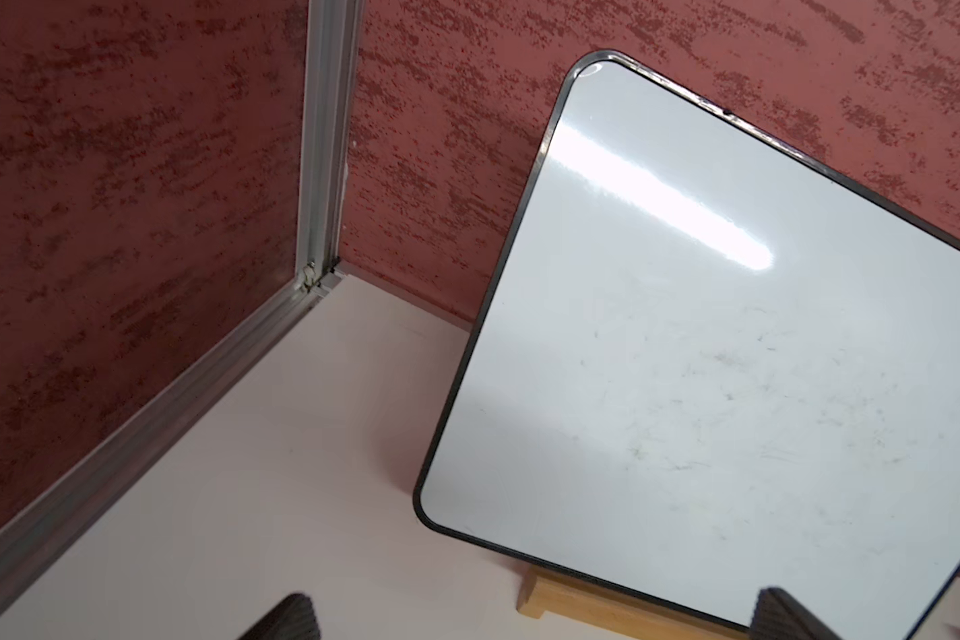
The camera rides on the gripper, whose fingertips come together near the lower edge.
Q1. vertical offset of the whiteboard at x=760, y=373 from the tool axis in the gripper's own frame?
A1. down: 56 millimeters

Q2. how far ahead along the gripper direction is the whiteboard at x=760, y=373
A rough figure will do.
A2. 197 millimeters

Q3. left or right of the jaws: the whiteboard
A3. right

